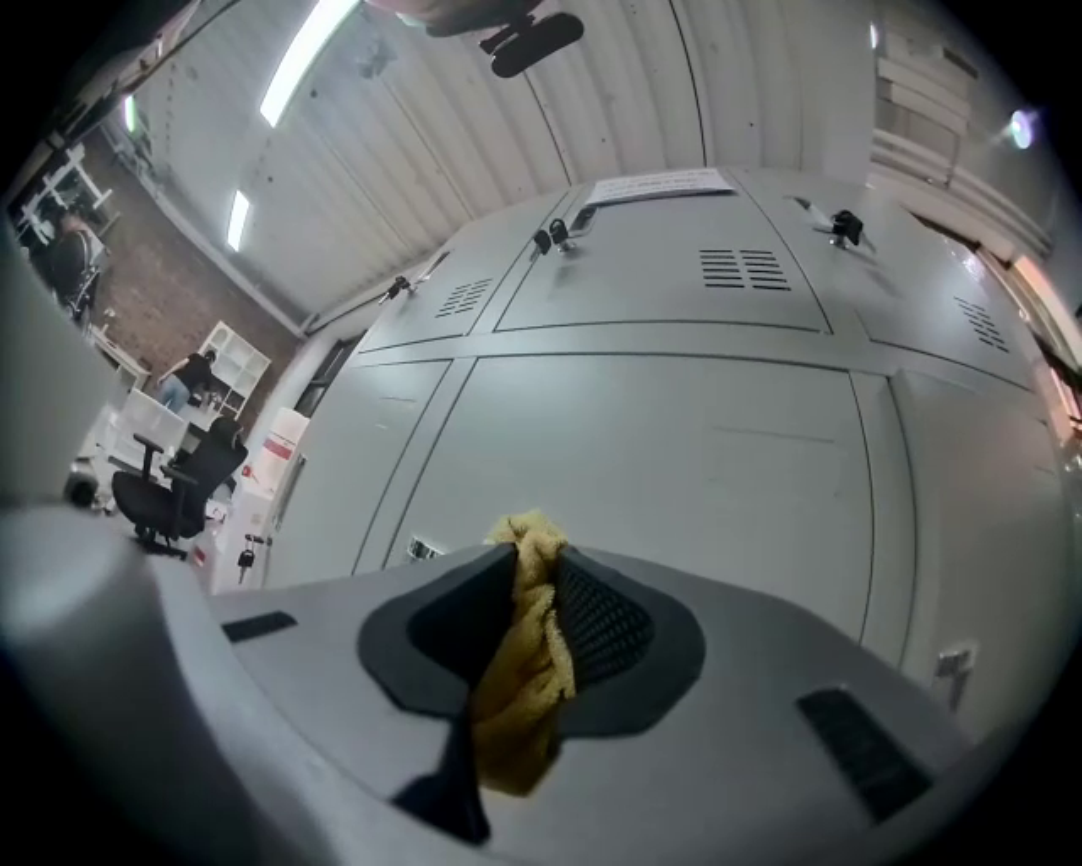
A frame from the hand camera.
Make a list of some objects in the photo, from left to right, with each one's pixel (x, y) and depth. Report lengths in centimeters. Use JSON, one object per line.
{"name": "grey metal locker", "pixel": [350, 449], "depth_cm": 23.2}
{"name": "grey metal locker", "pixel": [448, 303], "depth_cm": 30.0}
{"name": "grey metal locker", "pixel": [717, 257], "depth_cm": 16.7}
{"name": "grey metal locker", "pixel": [748, 474], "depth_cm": 9.7}

